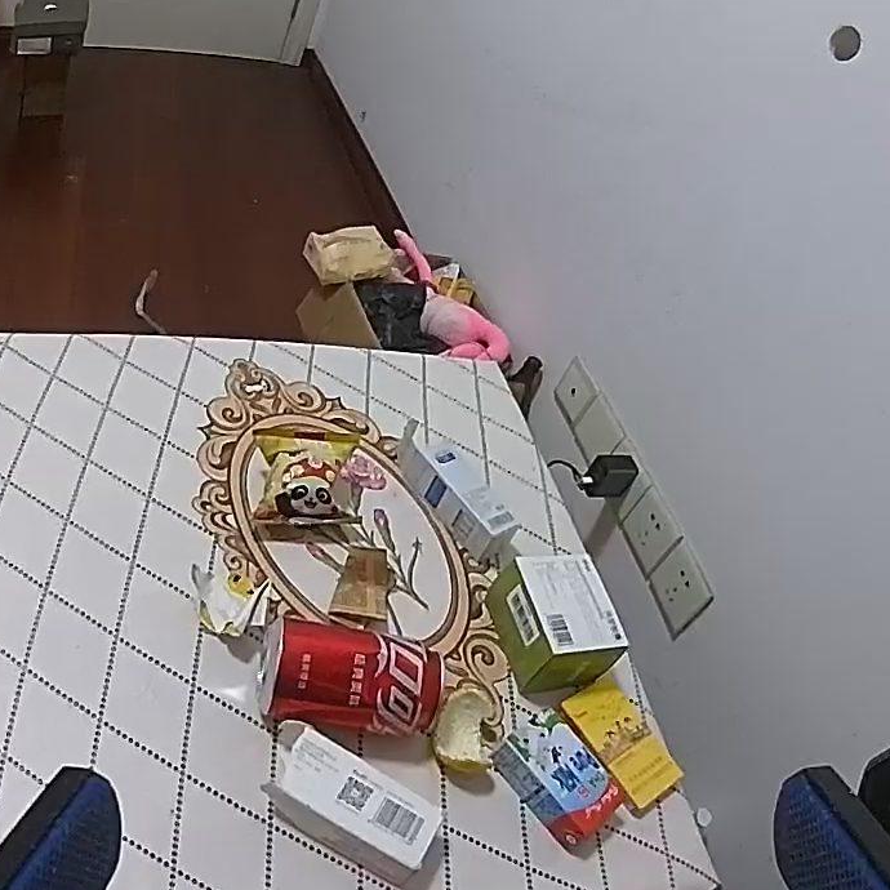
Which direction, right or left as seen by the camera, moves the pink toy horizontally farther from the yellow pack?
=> left
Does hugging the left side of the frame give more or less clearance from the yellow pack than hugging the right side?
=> more
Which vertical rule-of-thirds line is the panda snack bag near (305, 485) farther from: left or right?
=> right
